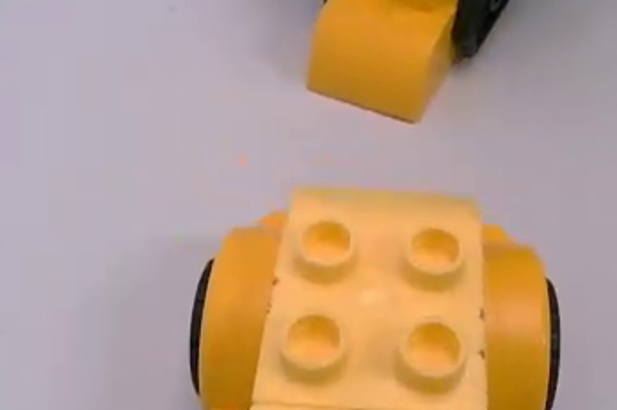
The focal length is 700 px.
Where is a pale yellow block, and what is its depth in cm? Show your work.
Location: (374, 322)
Edge pixels: (272, 294), (483, 308)
Size in the image = √((483 − 272)² + (308 − 294)²) = 211 px
Physical size ≈ 3.1 cm
Depth = focal length × physical size ÷ size in the image = 700 × 3.1 ÷ 211 = 10.3 cm
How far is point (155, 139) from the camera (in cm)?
17.5
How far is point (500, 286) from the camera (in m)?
0.11
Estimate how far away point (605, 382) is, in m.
0.14
